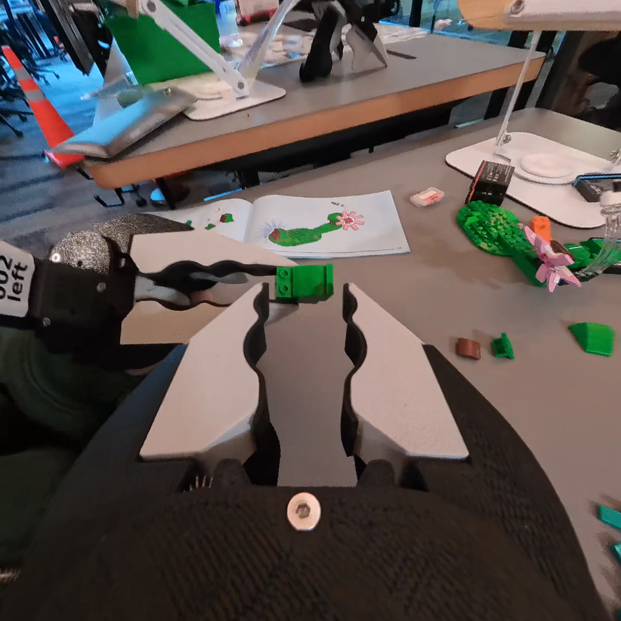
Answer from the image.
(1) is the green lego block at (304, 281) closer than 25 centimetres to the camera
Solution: Yep.
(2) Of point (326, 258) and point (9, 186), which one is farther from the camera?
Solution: Point (9, 186).
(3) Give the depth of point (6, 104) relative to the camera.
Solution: 326.2 centimetres.
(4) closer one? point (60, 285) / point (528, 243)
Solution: Point (60, 285).
